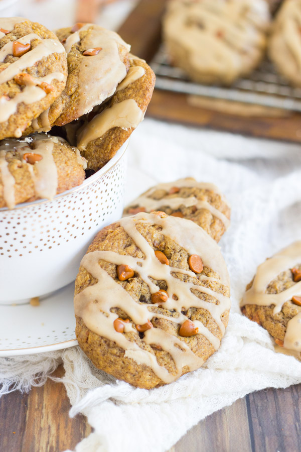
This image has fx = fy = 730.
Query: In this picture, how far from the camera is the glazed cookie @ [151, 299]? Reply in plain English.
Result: The camera is 12.3 inches from the glazed cookie @ [151, 299].
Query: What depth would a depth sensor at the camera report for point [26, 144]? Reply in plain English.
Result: Approximately 12.0 inches.
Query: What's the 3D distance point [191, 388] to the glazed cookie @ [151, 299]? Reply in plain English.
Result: About 1.6 inches apart.
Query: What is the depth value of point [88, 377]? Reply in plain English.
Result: I'd say 12.6 inches.
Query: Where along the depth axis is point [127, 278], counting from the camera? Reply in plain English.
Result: It's about 12.4 inches away.
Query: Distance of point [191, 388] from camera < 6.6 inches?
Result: nope
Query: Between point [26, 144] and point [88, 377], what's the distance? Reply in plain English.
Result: Just about 4.1 inches.
